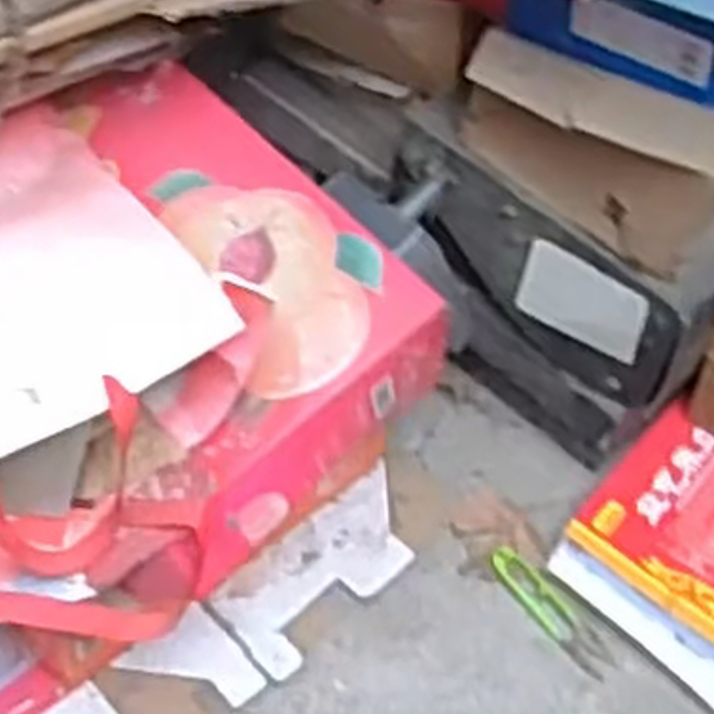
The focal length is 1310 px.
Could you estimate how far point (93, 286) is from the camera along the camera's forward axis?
0.847m

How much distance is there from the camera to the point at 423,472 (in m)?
1.130

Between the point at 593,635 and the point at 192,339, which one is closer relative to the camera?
the point at 192,339

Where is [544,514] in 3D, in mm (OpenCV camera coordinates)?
(150, 124, 1101)

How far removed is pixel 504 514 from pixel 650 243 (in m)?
0.268

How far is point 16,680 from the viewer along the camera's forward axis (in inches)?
39.19

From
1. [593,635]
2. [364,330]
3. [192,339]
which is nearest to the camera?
[192,339]

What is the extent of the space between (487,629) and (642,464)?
0.193 m

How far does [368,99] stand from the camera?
1159 mm

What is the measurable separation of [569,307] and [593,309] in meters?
0.022

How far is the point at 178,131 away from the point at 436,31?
22.3 centimetres

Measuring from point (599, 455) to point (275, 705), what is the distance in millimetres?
333

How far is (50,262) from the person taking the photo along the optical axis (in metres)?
0.852

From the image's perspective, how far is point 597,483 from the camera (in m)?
1.110

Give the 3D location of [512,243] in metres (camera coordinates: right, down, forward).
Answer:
(0.121, -0.091, 1.043)

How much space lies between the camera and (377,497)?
3.634 ft

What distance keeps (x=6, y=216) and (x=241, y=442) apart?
0.731 feet

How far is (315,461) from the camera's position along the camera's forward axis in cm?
91.7

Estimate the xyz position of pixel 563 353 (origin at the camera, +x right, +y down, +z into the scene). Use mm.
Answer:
(162, -5, 1062)

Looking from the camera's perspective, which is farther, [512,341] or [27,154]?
[512,341]

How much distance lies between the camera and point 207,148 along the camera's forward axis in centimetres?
102.1

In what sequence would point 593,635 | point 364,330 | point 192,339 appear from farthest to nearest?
point 593,635 → point 364,330 → point 192,339
